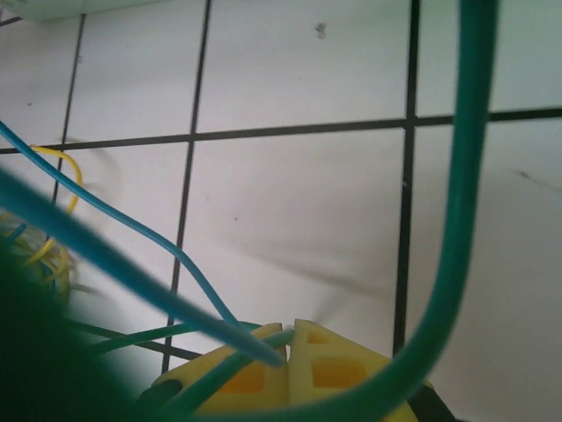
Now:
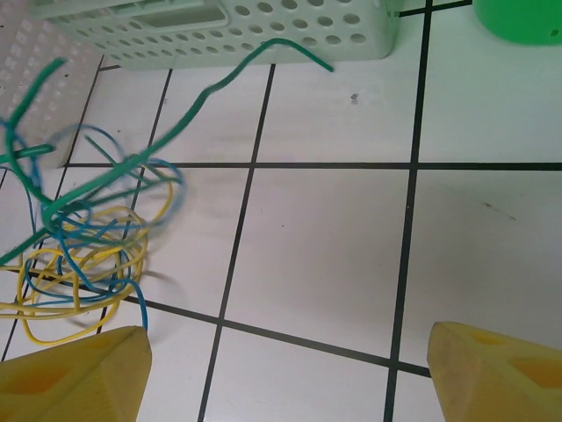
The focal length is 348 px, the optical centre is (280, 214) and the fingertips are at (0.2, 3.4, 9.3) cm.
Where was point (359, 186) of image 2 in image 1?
[334, 157]
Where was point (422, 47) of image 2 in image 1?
out of view
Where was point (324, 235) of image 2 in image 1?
[290, 229]
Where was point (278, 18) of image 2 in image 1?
out of view
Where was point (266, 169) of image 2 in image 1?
[210, 141]
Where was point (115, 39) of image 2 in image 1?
out of view
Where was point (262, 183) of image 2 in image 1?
[207, 161]
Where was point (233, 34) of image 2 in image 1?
out of view
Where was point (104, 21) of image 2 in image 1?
out of view
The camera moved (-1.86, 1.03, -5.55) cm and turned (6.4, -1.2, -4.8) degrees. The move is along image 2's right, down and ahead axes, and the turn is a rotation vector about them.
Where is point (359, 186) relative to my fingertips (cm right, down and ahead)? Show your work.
Match in image 1: (334, 157)
Lens distortion: small
With the camera's turn undone = (334, 157) rotated by (-6.4, 1.2, 4.8) degrees = (344, 201)
Disparity in x = 344 - 359 = -15 px
Pixels from centre = 344 - 280 = 64 px
Depth = (focal length * move right - pixels from centre * move ahead) / disparity = (348 * (-1.86) - 64 * (-5.55)) / (-15) = (-647.28 - (-355.2)) / (-15) = -292.08 / (-15) = 19.5 cm
Right of the camera = (x - centre x) * depth / focal length = (359 - 280) * 19.5 / 348 = 4.4 cm
Down from the camera = (y - centre y) * depth / focal length = (186 - 214) * 19.5 / 348 = -1.6 cm
From the fingertips = (right, down, depth) - fingertips = (4.4, -1.6, 19.5) - (0.2, 3.4, 9.3) = (4.2, -5.0, 10.2) cm
Between the fingers? no
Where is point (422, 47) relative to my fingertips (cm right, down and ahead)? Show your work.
Match in image 1: out of view, so can't triangulate
Depth by eye ≈ 19.9 cm
Right of the camera = (x - centre x) * depth / focal length = (422 - 280) * 19.9 / 348 = 8.1 cm
Down from the camera = (y - centre y) * depth / focal length = (47 - 214) * 19.9 / 348 = -9.5 cm
From the fingertips = (right, down, depth) - fingertips = (8.1, -9.5, 19.9) - (0.2, 3.4, 9.3) = (7.9, -12.9, 10.6) cm
Between the fingers? no
